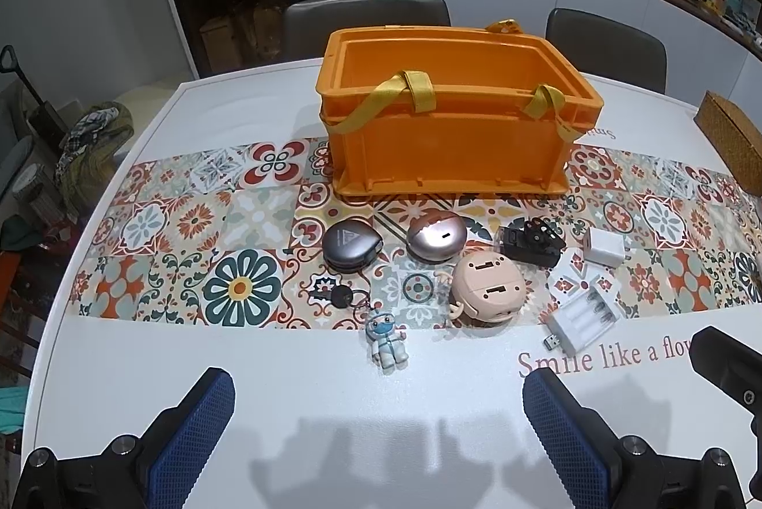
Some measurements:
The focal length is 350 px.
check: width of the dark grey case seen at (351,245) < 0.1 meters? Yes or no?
Yes

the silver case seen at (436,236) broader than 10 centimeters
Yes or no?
No

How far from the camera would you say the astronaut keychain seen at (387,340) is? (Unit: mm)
298

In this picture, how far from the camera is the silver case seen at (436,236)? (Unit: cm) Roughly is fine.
34

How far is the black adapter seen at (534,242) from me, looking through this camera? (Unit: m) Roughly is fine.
0.33

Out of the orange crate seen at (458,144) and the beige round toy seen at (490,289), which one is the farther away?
orange crate

